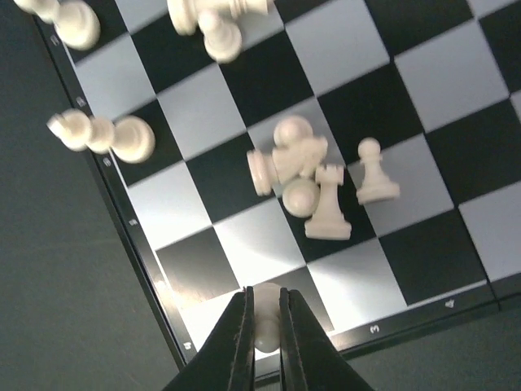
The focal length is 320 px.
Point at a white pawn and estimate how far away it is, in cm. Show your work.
Pixel: (378, 187)
Opposite edges: (368, 137), (379, 199)
Size in the image = sqrt((379 - 368)^2 + (199 - 137)^2) = 63 px
True size: about 2.5 cm
Depth = focal length * true size / size in the image = 320 * 2.5 / 63 = 12.7 cm
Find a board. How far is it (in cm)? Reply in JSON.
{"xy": [420, 76], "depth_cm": 12.2}
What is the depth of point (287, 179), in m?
0.13
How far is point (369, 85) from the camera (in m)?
0.13
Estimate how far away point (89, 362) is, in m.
0.18
